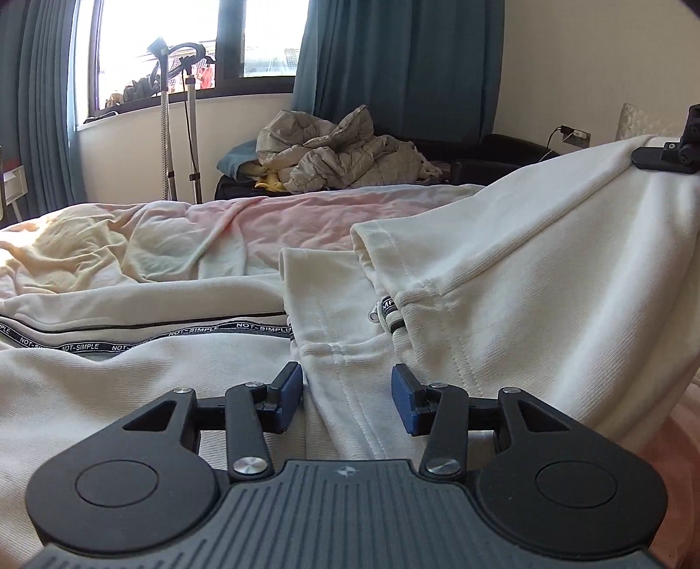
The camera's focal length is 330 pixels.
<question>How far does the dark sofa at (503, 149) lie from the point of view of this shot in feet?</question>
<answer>5.2 ft.</answer>
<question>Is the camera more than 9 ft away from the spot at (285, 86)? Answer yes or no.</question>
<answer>No.</answer>
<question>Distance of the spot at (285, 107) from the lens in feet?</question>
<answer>4.8 ft.</answer>
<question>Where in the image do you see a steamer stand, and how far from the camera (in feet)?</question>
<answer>(192, 122), 3.4 ft</answer>
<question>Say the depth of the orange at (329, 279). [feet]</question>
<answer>Not visible.</answer>
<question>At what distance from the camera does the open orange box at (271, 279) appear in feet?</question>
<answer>Not found.</answer>
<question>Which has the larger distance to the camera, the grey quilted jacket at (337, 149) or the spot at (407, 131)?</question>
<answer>The spot at (407, 131).</answer>
